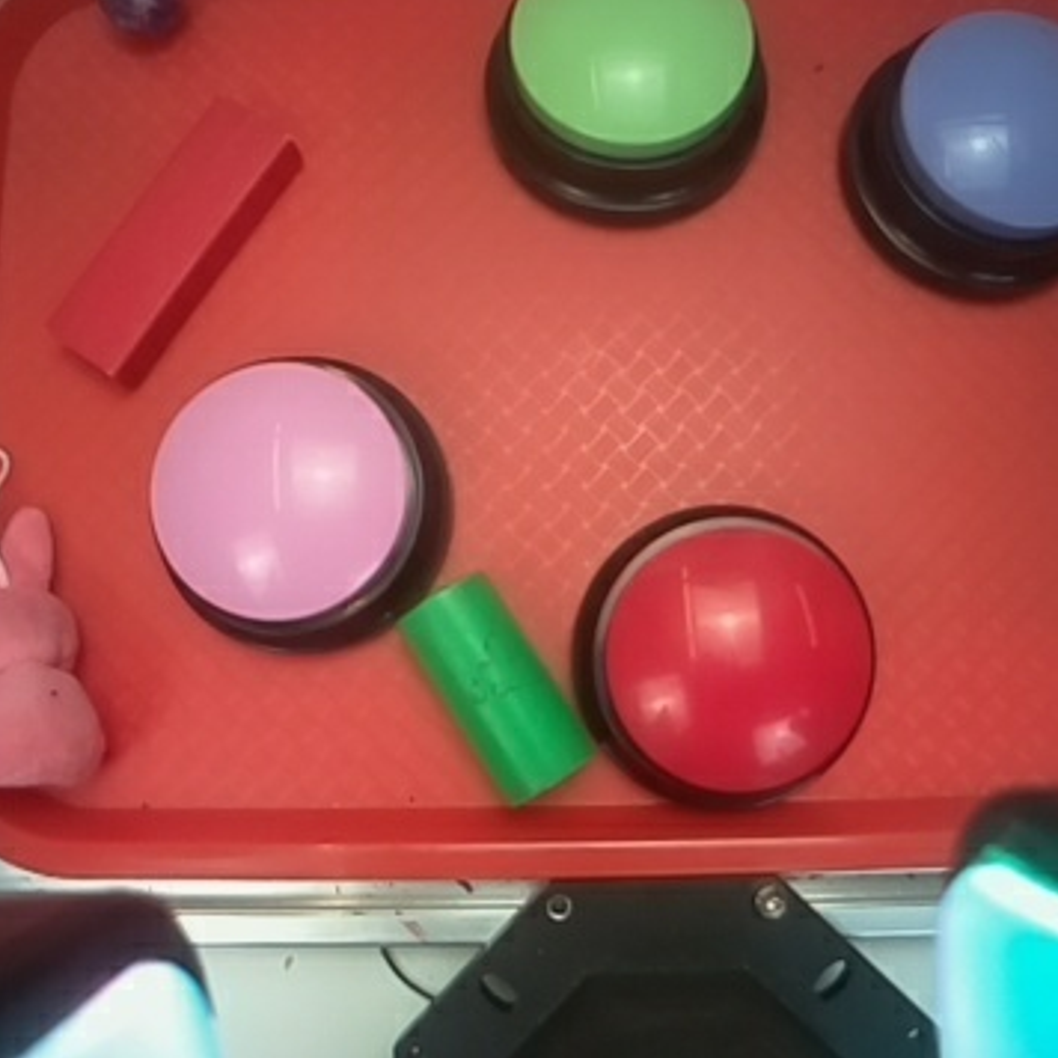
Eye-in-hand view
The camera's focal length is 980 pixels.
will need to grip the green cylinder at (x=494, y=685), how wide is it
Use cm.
around 2.9 cm

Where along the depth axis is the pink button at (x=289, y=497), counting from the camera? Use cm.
around 26.2 cm

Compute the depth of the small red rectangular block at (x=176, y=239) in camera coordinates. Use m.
around 0.289 m

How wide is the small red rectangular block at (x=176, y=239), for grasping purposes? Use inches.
around 1.3 in

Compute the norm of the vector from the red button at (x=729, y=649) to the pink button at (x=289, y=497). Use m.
around 0.124 m

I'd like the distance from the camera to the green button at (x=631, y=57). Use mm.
around 271 mm

